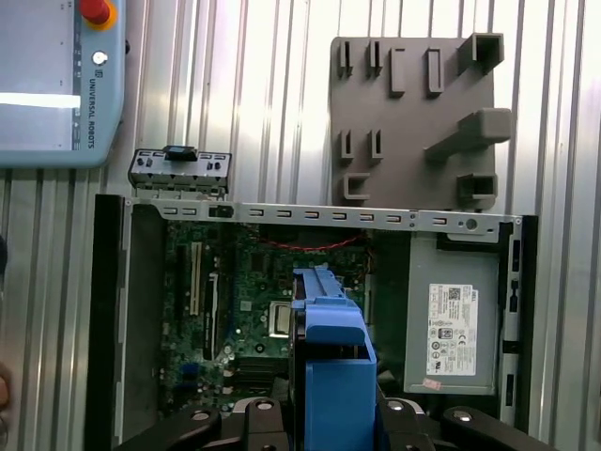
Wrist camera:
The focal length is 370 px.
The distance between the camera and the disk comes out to 110 mm.
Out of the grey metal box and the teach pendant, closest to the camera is the grey metal box.
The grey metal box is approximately 78 mm in width.
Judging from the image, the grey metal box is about 121 mm long.
